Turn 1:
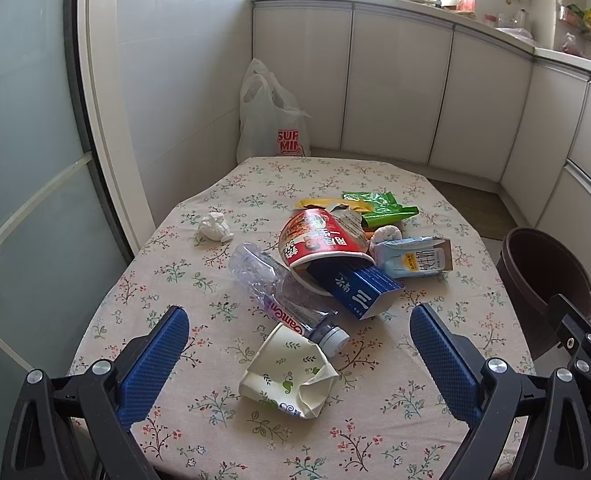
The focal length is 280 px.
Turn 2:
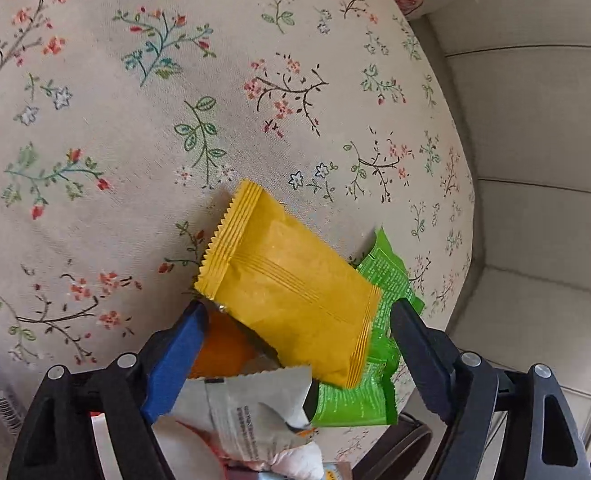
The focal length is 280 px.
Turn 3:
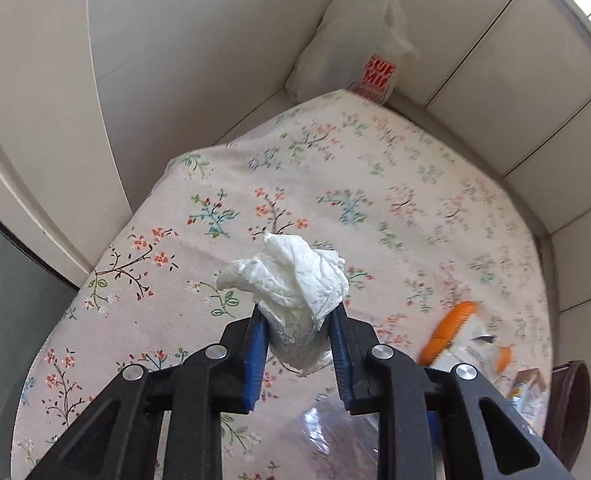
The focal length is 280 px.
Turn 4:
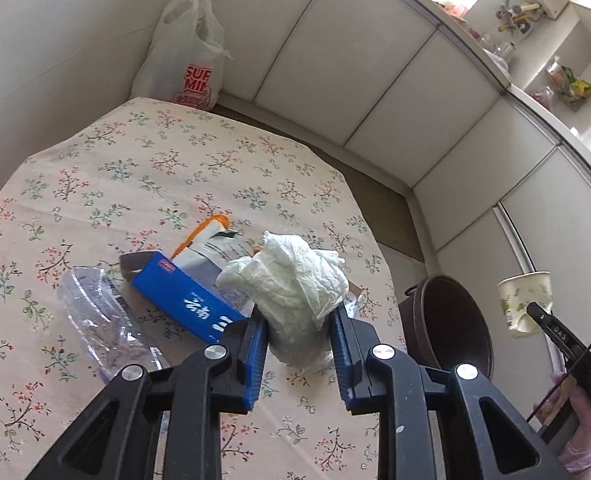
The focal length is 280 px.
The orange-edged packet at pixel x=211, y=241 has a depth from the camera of 28.8 cm.
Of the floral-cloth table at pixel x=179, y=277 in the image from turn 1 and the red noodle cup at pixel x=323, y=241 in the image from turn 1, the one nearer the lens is the red noodle cup.
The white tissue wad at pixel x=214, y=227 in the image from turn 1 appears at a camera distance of 43.1 cm.
